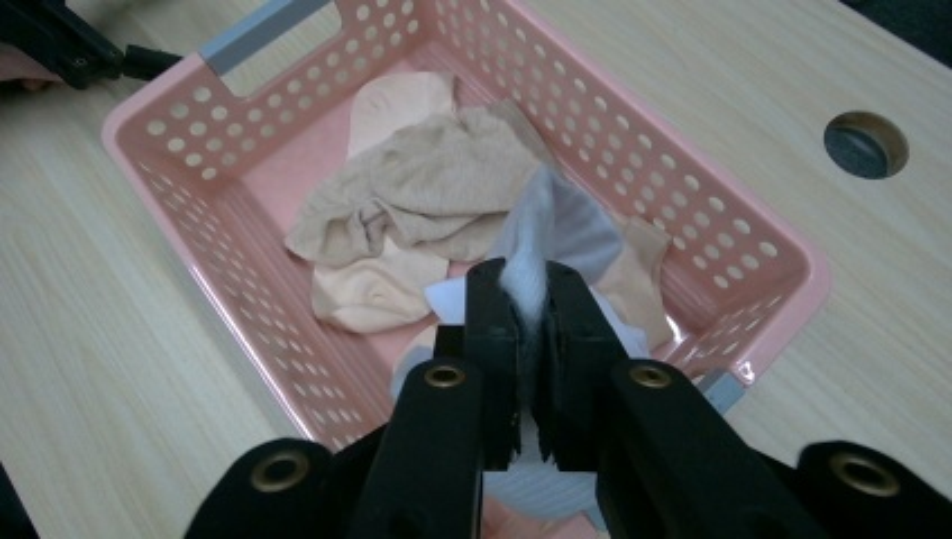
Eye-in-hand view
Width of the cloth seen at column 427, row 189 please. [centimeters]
8.4 cm.
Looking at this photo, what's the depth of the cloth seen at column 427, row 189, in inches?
11.3 in.
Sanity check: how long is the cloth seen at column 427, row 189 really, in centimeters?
15.2 cm.
